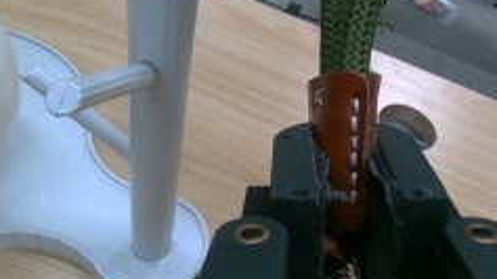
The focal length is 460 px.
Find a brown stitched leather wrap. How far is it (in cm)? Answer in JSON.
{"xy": [342, 91], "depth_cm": 9.1}
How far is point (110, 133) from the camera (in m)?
0.178
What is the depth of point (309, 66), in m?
0.384
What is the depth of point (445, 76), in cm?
160.4
